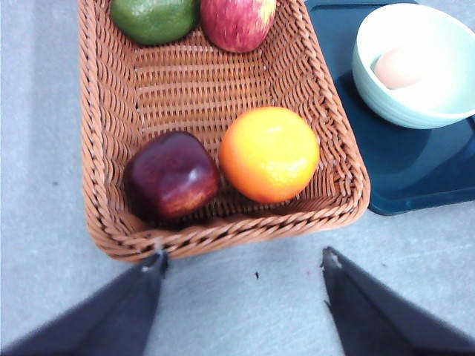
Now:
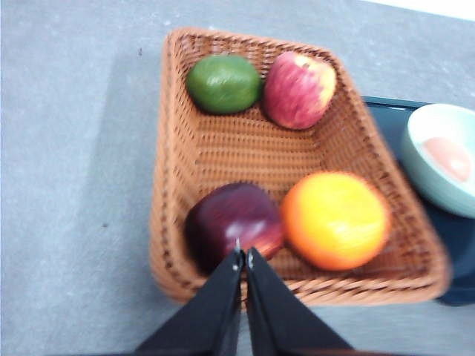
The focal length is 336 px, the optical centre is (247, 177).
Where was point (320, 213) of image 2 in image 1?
[252, 155]
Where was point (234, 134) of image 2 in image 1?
[176, 66]
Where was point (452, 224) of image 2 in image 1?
[402, 134]
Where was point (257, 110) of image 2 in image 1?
[200, 33]
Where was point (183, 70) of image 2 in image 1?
[106, 1]
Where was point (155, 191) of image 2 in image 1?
[84, 154]
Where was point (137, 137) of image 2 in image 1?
[73, 84]
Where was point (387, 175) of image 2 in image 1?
[326, 101]
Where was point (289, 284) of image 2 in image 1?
[219, 228]
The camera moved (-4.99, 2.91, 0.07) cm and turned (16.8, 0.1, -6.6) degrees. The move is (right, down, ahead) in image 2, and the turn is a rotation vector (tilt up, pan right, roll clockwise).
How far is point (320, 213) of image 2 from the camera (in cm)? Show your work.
Same point in image 1: (252, 155)
Lens distortion: small
Corrected for the turn = (252, 155) rotated by (-16.8, -0.1, 6.6) degrees = (248, 255)
Disparity in x = 248 − 320 = -72 px
Pixels from centre = 248 − 247 = 1 px
Depth = (focal length × move right − pixels from centre × move ahead) / disparity = (336 × (-4.99) − 1 × 0.07) / (-72) = (-1676.64 − 0.07) / (-72) = -1676.71 / (-72) = 23.3 cm
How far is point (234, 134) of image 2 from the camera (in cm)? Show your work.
Same point in image 1: (176, 66)
Lens distortion: small
Corrected for the turn = (176, 66) rotated by (-16.8, -0.1, 6.6) degrees = (186, 161)
Disparity in x = 186 − 234 = -48 px
Pixels from centre = 186 − 247 = -61 px
Depth = (focal length × move right − pixels from centre × move ahead) / disparity = (336 × (-4.99) − (-61) × 0.07) / (-48) = (-1676.64 − (-4.27)) / (-48) = -1672.37 / (-48) = 34.8 cm
